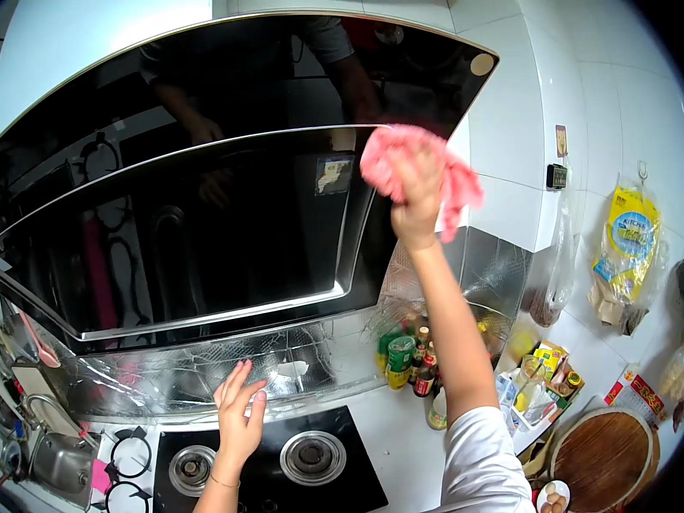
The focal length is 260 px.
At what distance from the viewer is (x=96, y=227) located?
0.783m

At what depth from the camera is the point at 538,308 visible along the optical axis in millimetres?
590

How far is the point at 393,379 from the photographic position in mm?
818

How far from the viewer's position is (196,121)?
464 mm

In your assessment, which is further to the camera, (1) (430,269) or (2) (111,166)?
(2) (111,166)

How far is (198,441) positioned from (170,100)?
1.061 m

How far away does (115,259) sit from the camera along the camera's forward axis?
843mm

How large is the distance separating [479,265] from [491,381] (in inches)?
21.92

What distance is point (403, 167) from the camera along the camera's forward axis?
0.886 ft

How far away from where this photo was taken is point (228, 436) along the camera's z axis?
0.287 m

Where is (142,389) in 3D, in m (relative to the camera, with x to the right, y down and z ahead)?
(-0.697, 0.471, 0.641)

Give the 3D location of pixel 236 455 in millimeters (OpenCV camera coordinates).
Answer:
(-146, 291, 278)

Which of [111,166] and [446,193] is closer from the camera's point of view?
[446,193]

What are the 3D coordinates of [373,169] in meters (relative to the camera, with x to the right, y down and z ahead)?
(0.035, -0.096, 0.278)

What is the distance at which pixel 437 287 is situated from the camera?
0.340 m

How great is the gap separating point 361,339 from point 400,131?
0.670m

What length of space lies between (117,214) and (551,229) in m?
1.565

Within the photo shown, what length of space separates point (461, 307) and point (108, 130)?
130.9cm

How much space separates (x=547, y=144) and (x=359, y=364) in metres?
0.870

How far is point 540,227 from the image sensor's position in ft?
1.704
